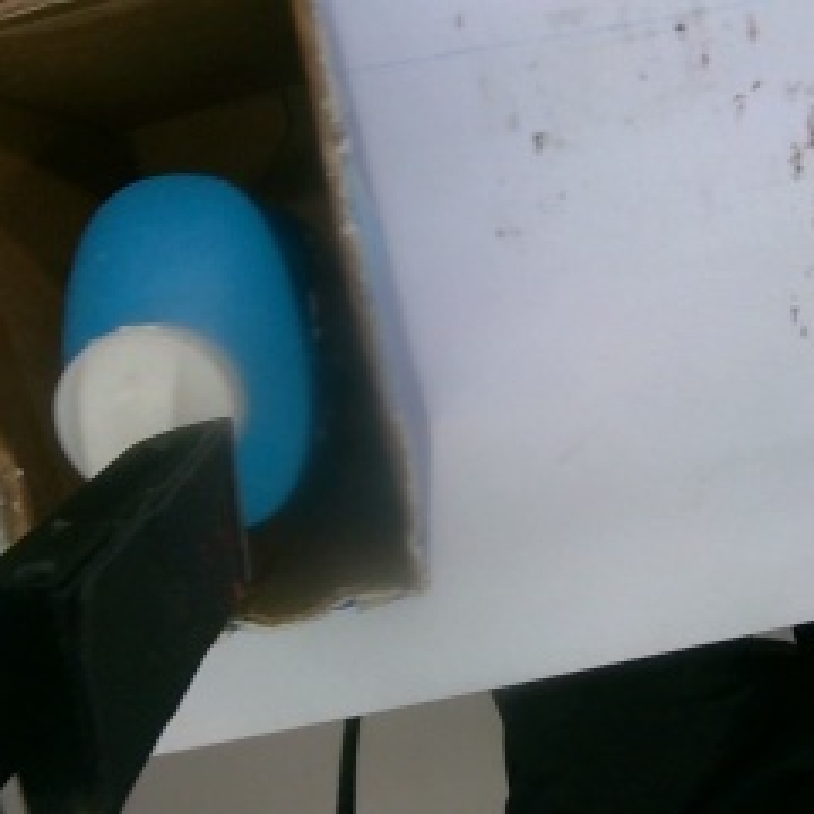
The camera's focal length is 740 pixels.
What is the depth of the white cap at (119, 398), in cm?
13.2
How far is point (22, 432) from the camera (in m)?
0.18
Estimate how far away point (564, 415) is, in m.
0.35
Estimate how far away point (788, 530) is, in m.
0.37
